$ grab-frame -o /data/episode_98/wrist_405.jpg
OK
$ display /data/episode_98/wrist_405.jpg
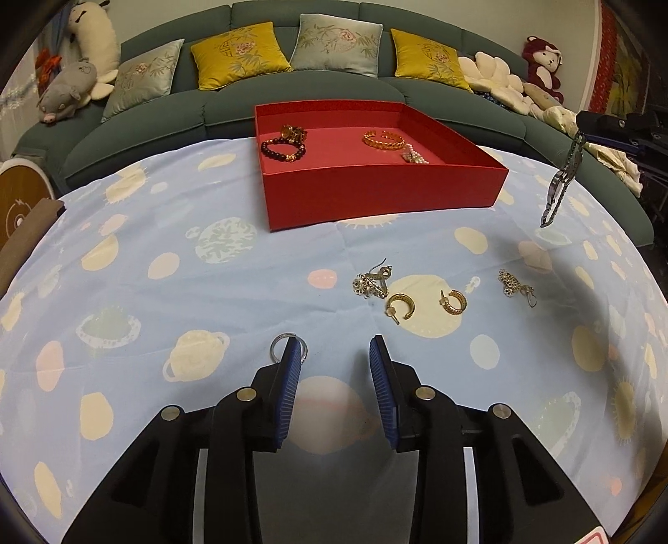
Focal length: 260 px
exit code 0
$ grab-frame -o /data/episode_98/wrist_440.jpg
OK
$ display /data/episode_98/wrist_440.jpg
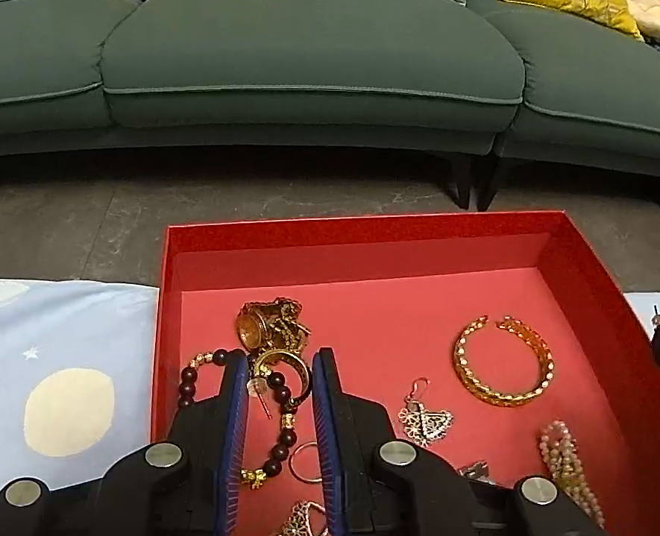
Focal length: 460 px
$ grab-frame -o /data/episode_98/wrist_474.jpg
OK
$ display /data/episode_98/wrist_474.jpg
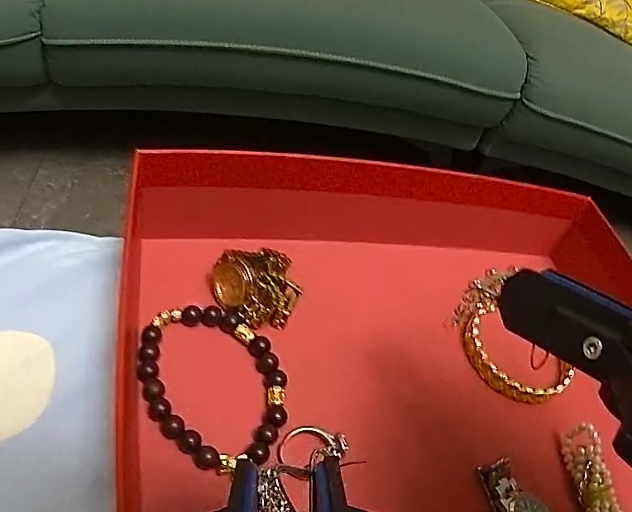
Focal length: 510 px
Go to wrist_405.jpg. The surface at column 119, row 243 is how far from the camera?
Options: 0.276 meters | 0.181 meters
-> 0.181 meters
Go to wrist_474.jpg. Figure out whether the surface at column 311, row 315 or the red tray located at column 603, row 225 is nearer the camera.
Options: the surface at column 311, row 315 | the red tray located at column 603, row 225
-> the surface at column 311, row 315
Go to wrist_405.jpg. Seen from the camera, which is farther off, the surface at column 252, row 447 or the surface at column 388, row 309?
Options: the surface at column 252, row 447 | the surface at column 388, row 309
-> the surface at column 388, row 309
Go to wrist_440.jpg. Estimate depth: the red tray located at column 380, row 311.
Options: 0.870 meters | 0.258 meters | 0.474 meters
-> 0.258 meters
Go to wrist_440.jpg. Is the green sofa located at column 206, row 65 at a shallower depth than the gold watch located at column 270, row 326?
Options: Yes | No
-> No
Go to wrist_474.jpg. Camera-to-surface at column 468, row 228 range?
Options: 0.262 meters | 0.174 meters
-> 0.262 meters
